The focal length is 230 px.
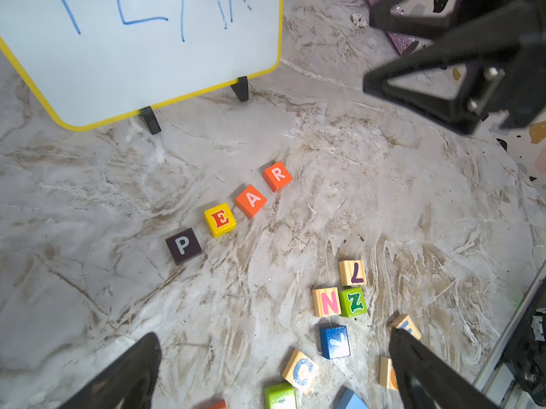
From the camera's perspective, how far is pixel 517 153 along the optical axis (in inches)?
20.82

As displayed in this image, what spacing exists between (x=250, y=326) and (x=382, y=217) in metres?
0.245

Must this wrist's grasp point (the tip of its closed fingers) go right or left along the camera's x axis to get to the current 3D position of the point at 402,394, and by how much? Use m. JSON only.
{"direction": "right", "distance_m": 0.046}

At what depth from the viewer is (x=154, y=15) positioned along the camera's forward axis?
24.7 centimetres

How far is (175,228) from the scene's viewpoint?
10.71 inches

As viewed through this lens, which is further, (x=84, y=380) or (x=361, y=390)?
(x=361, y=390)

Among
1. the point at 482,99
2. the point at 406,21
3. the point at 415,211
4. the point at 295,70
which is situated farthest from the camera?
the point at 295,70

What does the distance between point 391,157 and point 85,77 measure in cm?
43.2

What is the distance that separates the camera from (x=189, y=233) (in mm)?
260

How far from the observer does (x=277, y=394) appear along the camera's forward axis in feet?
0.735

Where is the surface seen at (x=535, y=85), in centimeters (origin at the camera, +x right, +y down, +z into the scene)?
(14.1, -6.0, 12.3)

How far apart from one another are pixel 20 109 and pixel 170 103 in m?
0.162

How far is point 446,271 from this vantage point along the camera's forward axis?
350mm

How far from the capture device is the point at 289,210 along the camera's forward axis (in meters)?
0.317

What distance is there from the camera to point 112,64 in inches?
9.78

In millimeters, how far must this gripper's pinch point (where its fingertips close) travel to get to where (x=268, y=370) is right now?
192

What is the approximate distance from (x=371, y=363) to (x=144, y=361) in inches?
11.29

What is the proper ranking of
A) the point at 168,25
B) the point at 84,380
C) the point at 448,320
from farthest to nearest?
the point at 448,320 > the point at 168,25 > the point at 84,380

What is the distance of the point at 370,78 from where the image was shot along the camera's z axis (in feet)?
0.521

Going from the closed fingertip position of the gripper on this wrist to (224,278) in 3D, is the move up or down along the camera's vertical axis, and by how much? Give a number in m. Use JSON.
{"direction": "down", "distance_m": 0.028}

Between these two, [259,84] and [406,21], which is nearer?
[406,21]

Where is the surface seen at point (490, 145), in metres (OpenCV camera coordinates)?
(0.469, -0.119, 0.489)

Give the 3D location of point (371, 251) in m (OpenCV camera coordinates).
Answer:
(0.143, 0.065, 0.328)

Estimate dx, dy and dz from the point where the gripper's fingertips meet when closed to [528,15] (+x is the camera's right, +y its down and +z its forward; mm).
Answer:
(118, -137, 15)

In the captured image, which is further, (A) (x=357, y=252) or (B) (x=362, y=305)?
(A) (x=357, y=252)

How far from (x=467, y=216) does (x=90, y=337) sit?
56.0 centimetres

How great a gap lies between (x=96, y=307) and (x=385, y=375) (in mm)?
325
